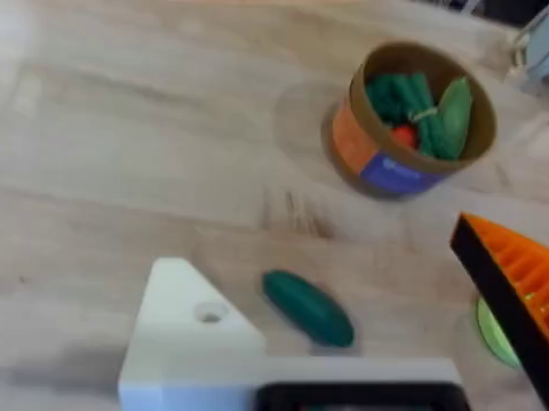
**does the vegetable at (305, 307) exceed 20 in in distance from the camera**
no

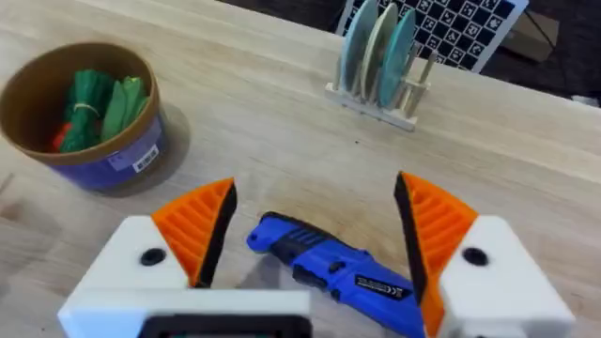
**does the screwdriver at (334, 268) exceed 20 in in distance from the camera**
no

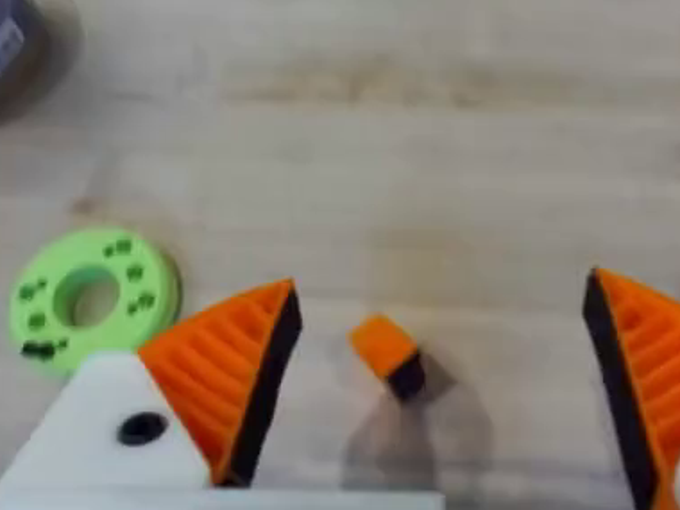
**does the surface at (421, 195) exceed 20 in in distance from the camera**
no

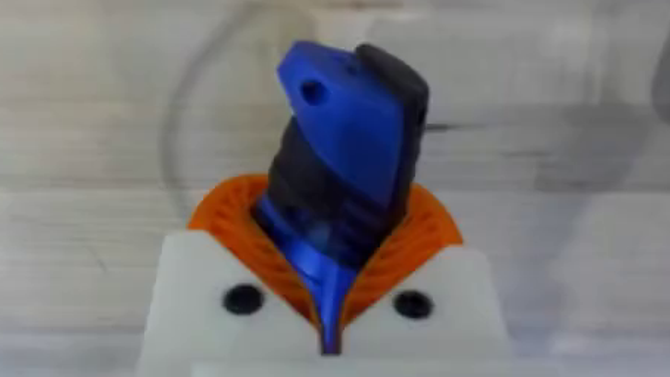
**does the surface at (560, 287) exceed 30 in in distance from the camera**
no

